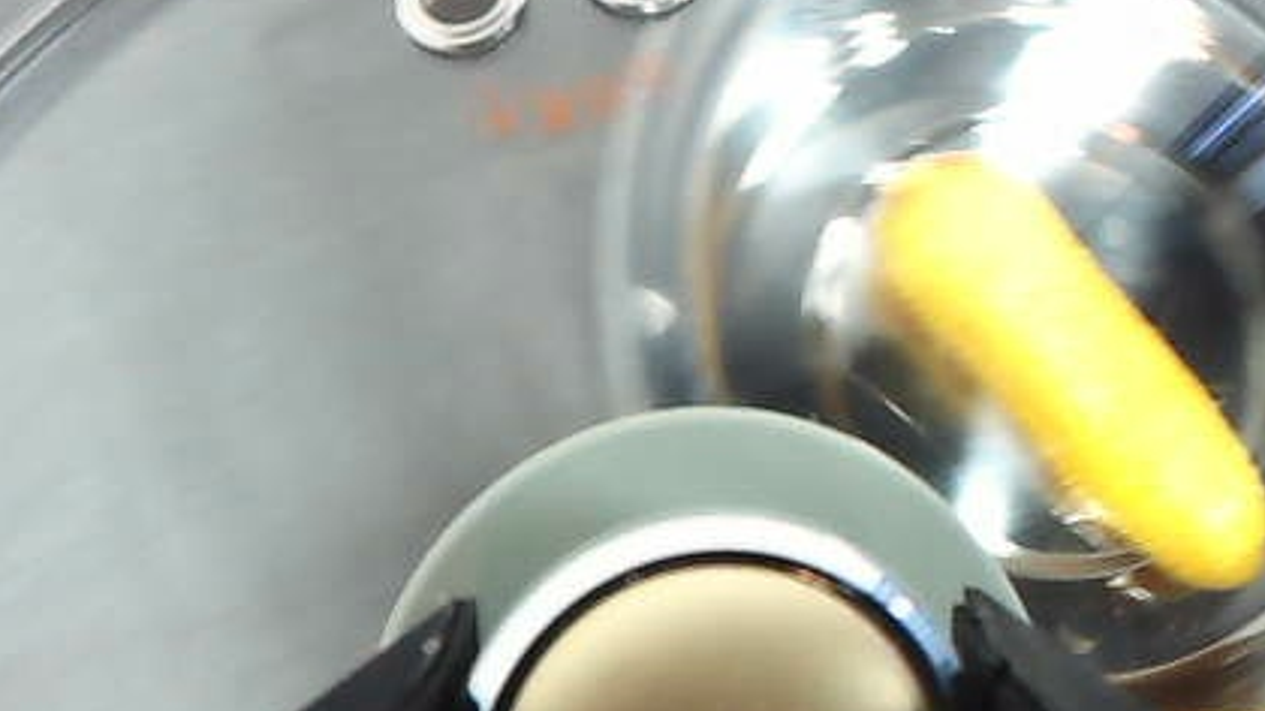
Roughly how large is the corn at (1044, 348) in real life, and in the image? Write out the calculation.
True span ≈ 12.5 cm
Edges: (901, 176), (1241, 583)
Span in the image = √((1241 − 901)² + (583 − 176)²) = 530 px
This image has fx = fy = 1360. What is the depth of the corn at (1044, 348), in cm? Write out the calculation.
Distance = focal length × true span / span in the image = 1360 × 12.5 / 530 = 32.1 cm
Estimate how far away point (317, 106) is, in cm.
37.6
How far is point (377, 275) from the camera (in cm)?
38.1
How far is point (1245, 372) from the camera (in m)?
0.314
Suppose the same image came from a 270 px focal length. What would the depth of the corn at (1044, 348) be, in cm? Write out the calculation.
Distance = focal length × true span / span in the image = 270 × 12.5 / 530 = 6.4 cm
